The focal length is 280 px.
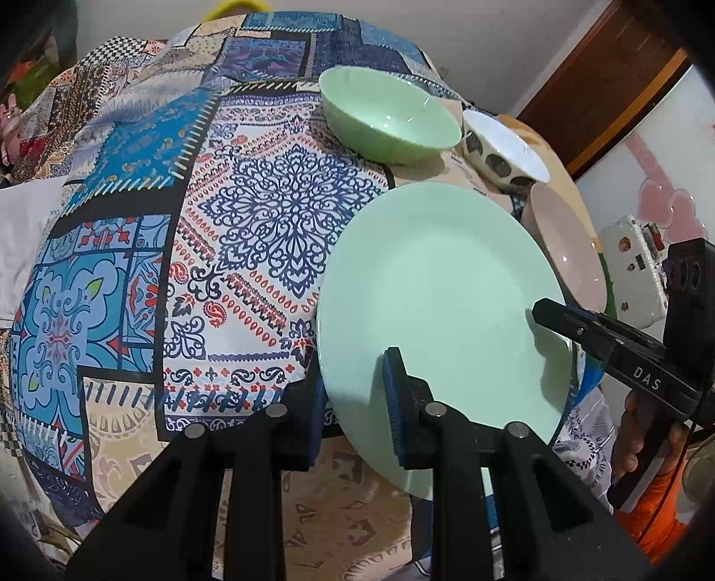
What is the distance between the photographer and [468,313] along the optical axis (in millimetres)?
154

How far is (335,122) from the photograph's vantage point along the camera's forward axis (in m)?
0.20

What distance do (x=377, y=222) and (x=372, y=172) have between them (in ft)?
0.32

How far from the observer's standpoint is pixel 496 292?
0.17 meters

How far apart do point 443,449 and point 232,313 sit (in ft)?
0.46

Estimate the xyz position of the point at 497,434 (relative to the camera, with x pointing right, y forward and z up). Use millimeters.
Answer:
(44, 71, -47)

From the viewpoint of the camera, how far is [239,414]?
0.441 feet

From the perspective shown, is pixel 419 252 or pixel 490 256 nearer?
pixel 419 252

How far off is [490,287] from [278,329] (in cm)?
13.7

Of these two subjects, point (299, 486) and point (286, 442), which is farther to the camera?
point (299, 486)

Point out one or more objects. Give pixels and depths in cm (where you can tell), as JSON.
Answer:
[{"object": "patchwork bedspread", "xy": [224, 215], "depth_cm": 17.9}, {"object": "pink plate", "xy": [567, 250], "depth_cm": 27.3}, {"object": "green bowl", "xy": [388, 116], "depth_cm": 26.4}, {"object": "white patterned bowl", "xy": [504, 152]}, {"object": "mint green plate", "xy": [437, 295], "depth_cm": 14.9}]

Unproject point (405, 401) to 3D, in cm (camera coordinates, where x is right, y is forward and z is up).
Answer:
(1.6, 8.5, -3.7)

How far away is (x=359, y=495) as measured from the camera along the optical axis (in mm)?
123

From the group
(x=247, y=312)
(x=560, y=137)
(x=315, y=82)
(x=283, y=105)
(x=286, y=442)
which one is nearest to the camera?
(x=286, y=442)

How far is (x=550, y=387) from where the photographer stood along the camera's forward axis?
145mm

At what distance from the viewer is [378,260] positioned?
0.442ft

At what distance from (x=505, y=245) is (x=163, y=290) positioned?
234 mm

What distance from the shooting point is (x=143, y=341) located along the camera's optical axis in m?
0.13
